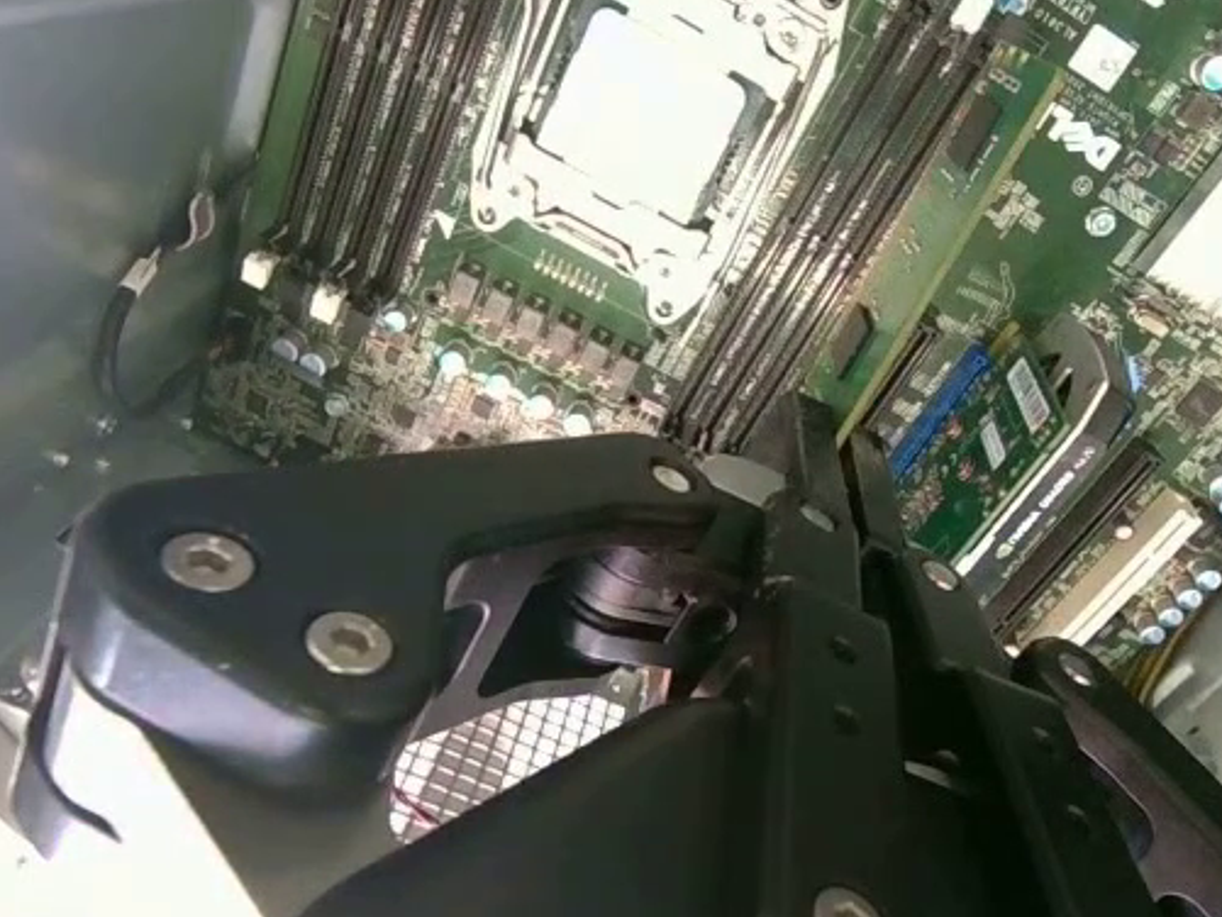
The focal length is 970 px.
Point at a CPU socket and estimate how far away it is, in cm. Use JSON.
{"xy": [662, 86], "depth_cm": 24.4}
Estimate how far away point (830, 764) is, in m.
0.080
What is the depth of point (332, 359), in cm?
29.8
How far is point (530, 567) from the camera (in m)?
0.100
